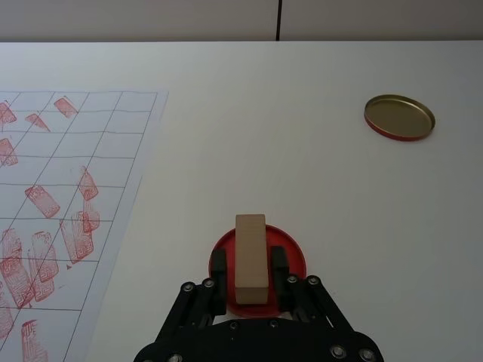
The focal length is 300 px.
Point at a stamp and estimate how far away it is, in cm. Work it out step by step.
Position in the image: (250, 257)
Opposite edges: (251, 214), (251, 304)
Span in pixels = 304 − 214 = 90 px
Actual span ≈ 5.0 cm
Distance from the camera = focal length × actual span ÷ span in pixels = 300 × 5.0 ÷ 90 = 16.7 cm
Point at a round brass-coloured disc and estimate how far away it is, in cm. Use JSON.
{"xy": [399, 116], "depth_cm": 30.0}
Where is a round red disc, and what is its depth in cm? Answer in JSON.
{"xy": [294, 253], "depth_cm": 19.7}
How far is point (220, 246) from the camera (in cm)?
20.6
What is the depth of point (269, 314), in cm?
16.8
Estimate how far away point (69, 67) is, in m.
0.356
